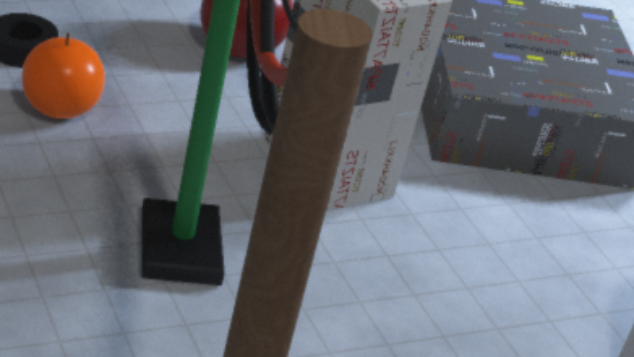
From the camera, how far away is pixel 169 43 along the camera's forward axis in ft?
3.82

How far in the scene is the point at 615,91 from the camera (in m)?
1.12

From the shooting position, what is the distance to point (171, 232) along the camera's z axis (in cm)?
92.4

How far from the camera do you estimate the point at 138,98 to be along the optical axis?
1.08 metres

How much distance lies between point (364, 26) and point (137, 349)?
15.61 inches

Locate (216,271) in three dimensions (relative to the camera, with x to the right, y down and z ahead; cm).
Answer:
(-6.8, 6.3, 90.3)

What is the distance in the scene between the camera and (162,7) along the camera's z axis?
121.3 centimetres

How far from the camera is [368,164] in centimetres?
100.2

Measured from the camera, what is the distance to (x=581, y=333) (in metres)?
0.95

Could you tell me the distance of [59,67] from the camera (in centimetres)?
99.8

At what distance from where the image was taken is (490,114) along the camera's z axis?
42.14 inches

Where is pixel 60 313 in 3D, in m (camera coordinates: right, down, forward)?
(-0.165, 0.088, 0.856)

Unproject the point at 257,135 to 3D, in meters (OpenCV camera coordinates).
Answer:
(-0.048, -0.034, 1.073)
